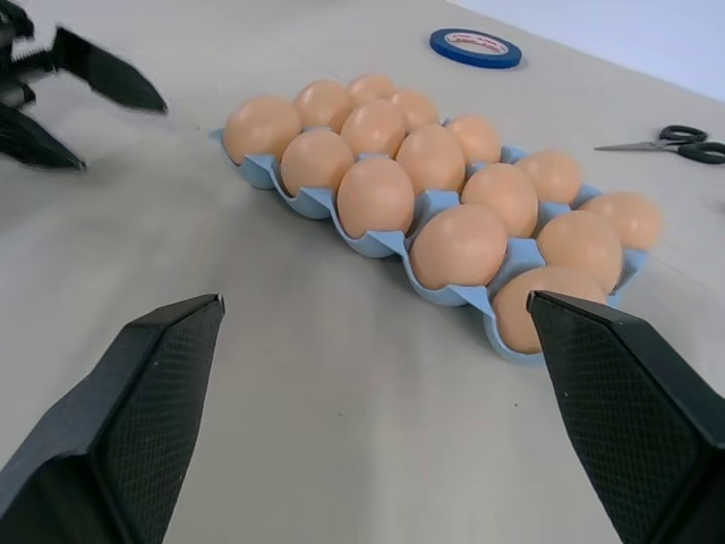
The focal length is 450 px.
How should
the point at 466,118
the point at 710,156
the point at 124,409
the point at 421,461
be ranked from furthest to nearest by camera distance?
1. the point at 710,156
2. the point at 466,118
3. the point at 421,461
4. the point at 124,409

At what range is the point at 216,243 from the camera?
9.93 inches

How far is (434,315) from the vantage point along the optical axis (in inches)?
9.10

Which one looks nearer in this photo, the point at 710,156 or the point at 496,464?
the point at 496,464

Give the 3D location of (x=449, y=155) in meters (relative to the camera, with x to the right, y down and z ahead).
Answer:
(0.051, -0.065, 0.249)

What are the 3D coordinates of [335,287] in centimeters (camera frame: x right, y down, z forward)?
(-1.1, 0.8, 23.9)

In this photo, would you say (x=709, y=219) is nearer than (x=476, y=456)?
No

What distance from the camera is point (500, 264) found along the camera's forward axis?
21.2 cm

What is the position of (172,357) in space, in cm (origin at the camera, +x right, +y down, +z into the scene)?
(-3.1, 1.4, 7.4)

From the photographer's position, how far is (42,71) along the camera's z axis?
0.848ft

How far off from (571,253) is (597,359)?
15.3 centimetres

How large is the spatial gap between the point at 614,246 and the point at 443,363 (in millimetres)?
103

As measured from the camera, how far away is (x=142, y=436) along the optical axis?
0.06m

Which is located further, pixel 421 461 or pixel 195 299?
pixel 421 461

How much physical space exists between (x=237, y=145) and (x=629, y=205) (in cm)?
22.6

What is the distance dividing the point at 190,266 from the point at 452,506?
168 mm

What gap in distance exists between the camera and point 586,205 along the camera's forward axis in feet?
0.83

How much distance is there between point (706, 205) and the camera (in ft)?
1.10

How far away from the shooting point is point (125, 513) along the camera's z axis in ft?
0.20

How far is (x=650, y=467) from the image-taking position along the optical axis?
6.3 cm

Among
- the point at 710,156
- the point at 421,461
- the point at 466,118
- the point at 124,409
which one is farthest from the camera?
the point at 710,156

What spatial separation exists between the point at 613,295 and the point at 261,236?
19.2 centimetres

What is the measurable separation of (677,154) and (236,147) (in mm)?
389
